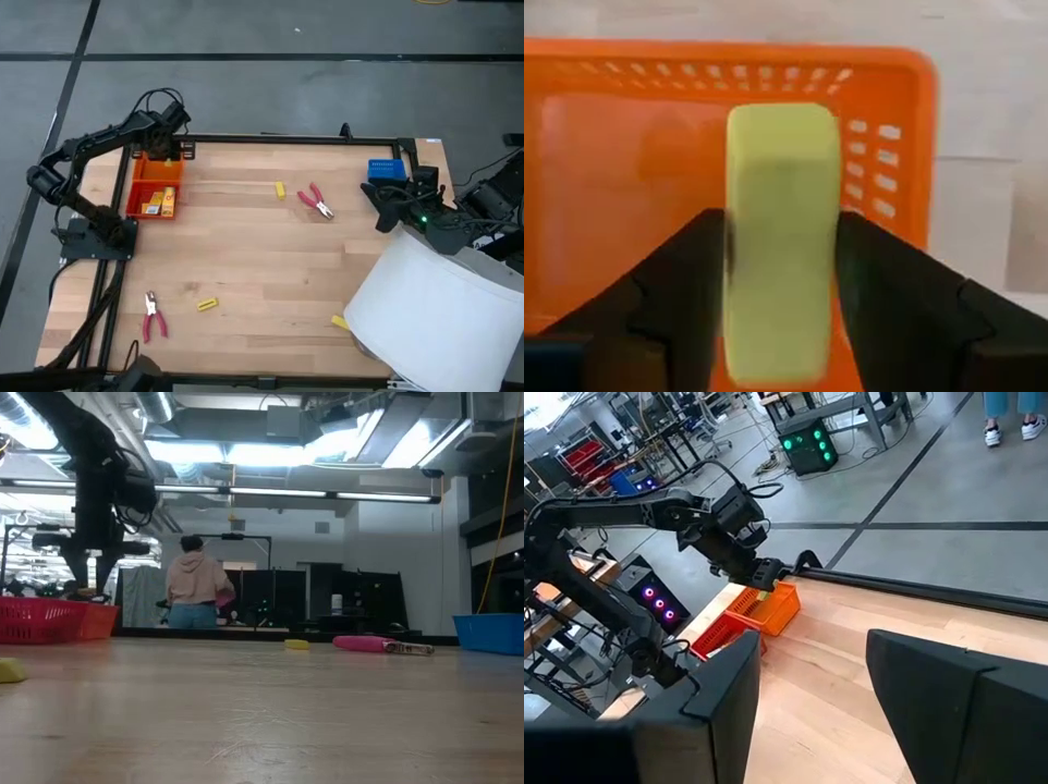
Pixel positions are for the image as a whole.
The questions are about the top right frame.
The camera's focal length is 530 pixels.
**Question:** depth from camera for the yellow block @ <779, 241>
Round it. Tell me briefly.
**Answer:** Looks like 10 cm.

